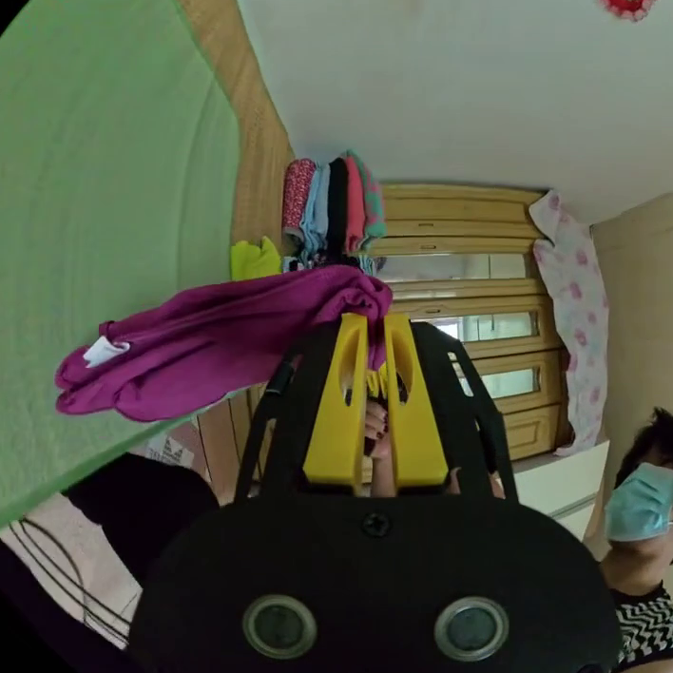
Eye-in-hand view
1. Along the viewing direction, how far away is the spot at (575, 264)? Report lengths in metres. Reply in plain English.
1.36 meters from the camera.
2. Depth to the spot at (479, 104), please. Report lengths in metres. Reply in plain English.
I'd say 0.75 meters.
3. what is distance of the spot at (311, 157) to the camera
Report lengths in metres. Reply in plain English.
1.23 meters from the camera.
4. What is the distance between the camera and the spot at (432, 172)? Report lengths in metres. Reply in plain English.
I'd estimate 1.37 meters.
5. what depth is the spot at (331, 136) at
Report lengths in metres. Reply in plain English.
About 1.07 meters.
